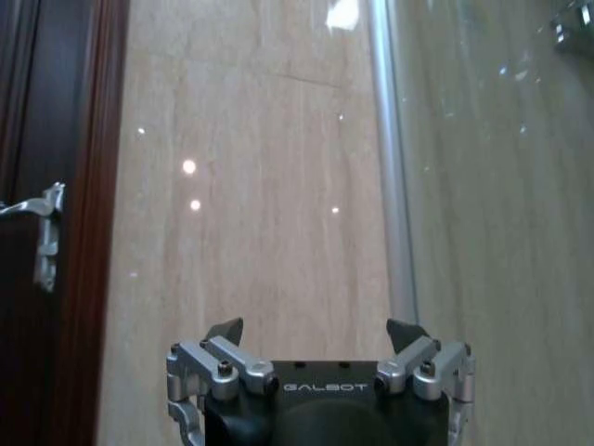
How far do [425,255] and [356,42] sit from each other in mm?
414

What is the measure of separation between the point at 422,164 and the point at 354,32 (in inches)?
11.60

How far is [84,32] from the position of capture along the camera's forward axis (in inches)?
19.83

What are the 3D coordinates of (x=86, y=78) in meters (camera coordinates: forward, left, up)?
(0.482, 0.348, 0.184)

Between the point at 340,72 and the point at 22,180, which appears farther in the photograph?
the point at 340,72

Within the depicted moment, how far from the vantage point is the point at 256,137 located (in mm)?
591

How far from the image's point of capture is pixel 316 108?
0.649 metres

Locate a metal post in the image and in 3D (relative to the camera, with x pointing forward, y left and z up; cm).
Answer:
(390, 185), at (65.3, -19.4, 7.3)

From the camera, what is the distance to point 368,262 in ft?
1.994

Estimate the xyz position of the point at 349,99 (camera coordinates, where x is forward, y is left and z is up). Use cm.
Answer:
(68.0, -11.0, 22.1)

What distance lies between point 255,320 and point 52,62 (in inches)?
19.45

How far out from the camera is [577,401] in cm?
72.6

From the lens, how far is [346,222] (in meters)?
0.612

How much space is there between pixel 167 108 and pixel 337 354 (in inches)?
18.15

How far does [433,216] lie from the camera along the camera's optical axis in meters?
0.659

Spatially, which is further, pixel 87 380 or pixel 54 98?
pixel 54 98

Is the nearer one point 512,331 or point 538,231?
point 512,331

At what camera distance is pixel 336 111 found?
2.174 feet
